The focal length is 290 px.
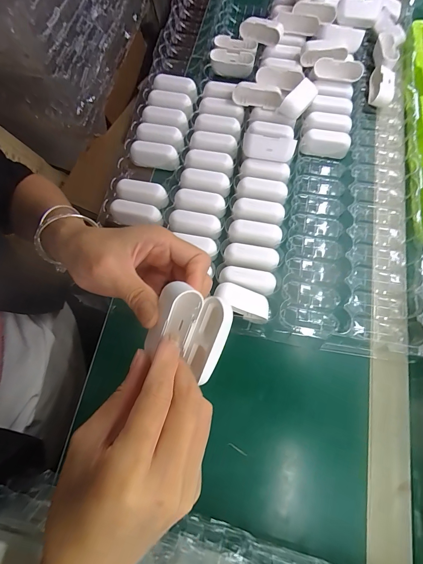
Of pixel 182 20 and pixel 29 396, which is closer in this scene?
pixel 29 396

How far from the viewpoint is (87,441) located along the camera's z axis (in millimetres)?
164

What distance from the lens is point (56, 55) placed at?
661 mm

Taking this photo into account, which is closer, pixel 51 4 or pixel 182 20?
pixel 182 20

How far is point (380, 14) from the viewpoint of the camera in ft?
1.48

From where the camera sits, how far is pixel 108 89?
0.88 metres

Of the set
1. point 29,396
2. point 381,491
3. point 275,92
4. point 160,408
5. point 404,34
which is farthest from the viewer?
point 404,34

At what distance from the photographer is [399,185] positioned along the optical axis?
0.39 metres

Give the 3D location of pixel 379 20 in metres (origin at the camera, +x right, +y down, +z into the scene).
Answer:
(0.257, -0.398, 0.449)

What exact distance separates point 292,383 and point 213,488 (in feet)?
0.42

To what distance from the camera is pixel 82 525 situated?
5.45 inches

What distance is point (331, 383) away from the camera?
31.9 cm

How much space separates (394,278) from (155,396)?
32.1cm

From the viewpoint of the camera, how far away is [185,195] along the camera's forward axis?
0.36 metres

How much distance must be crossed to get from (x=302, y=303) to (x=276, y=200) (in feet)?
0.43

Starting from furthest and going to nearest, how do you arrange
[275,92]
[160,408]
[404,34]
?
[404,34] > [275,92] > [160,408]

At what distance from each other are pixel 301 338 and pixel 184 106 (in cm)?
35.1

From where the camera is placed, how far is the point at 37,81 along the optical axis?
0.77 meters

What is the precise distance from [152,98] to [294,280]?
0.32 meters

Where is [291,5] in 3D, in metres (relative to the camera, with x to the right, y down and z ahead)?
(0.127, -0.441, 0.469)

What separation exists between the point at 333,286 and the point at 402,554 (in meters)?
0.26

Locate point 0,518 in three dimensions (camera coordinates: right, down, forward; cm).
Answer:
(-16.2, 18.1, 22.6)

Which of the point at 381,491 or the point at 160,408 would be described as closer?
the point at 160,408
